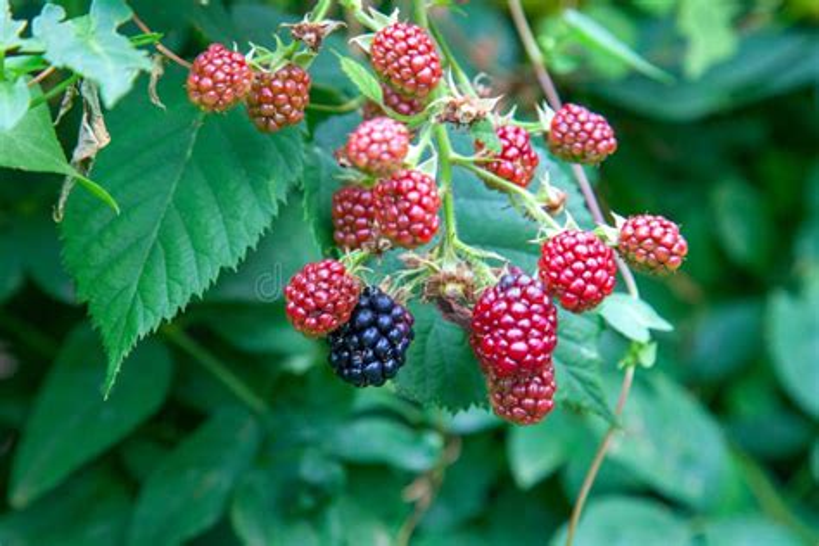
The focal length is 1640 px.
Give your best guess for how wide the unripe red blackberry at [514, 327] is. Tell me briefly. Answer: Measured across, the unripe red blackberry at [514, 327] comes to 1.7 centimeters.
Judging by the image, how wide do you think the ripe black blackberry at [372, 341] is? Tell me briefly. Answer: The ripe black blackberry at [372, 341] is approximately 1.9 centimeters in width.
What's the distance to the unripe red blackberry at [514, 327] from the camera position? Tell me briefly. Answer: The distance between the lens and the unripe red blackberry at [514, 327] is 32.7 centimeters.
Before I do anything, I need to know how wide the berry cluster at [413, 223] is. Tell me briefly. Answer: To fit around the berry cluster at [413, 223], the fingers should spread 9.3 centimeters.
